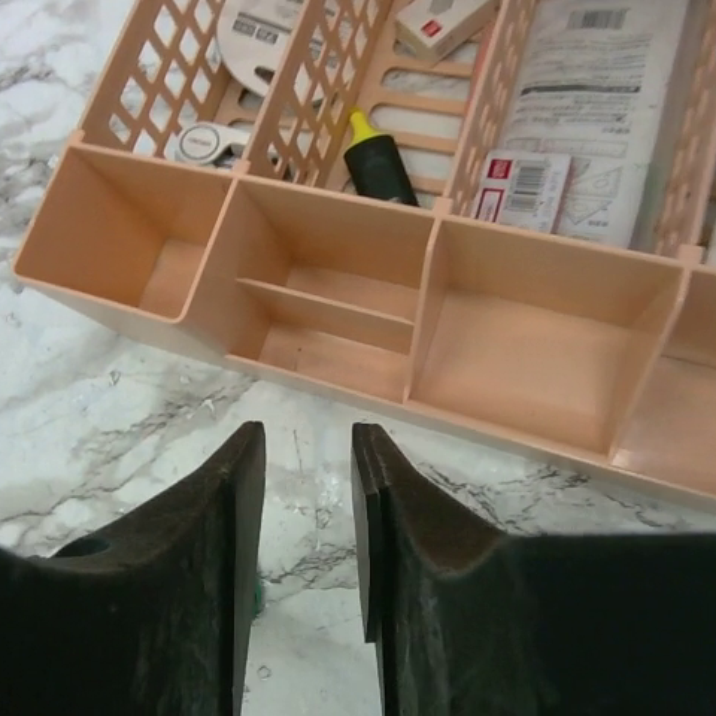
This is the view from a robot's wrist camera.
### Fingertips: closer than 3.9 in to the yellow cap? Reply YES or NO.
NO

